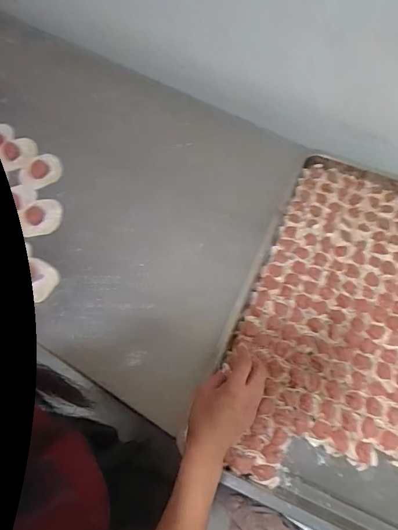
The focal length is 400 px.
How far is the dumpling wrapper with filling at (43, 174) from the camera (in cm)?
80.0
